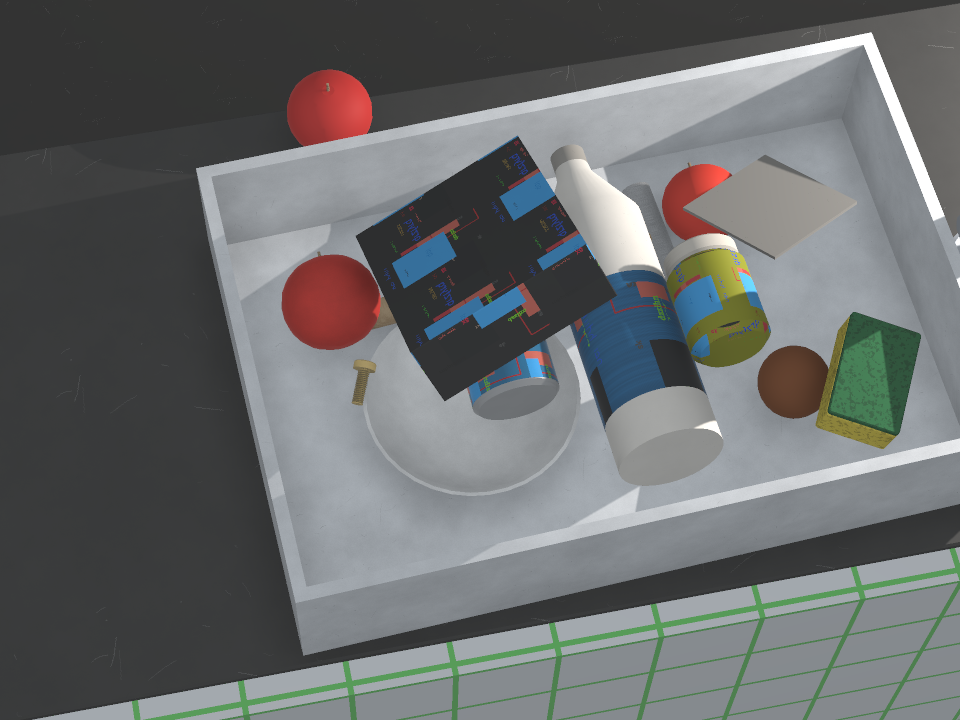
[INFO] the tile near [770, 206] depth from viewpoint (feet): 6.3
[INFO] the surface at [684, 163] depth value (feet): 6.7
[INFO] the bolt near [362, 379] / the sponge near [868, 380] distance (feet): 1.4
[INFO] sensor-to-jar near [715, 300] distance (feet): 6.0
[INFO] sensor-to-surface at [141, 27] distance (feet): 7.9
[INFO] the sponge near [868, 380] or the surface at [260, 103] in front: sponge near [868, 380]
[INFO] lens-to-surface at [670, 207] distance (feet): 6.4
